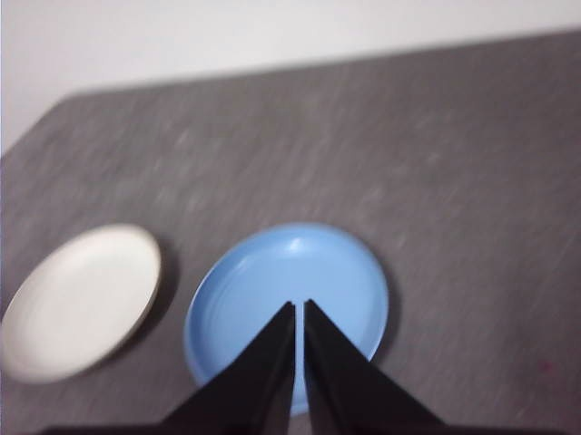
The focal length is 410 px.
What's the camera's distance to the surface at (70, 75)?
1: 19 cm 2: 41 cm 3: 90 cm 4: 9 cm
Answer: 3
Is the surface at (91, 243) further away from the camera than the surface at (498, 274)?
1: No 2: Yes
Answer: 2
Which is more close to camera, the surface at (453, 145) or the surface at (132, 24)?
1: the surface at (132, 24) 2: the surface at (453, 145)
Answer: 2
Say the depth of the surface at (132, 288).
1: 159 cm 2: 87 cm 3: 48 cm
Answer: 3
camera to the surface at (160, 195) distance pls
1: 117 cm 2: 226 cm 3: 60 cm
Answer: 3
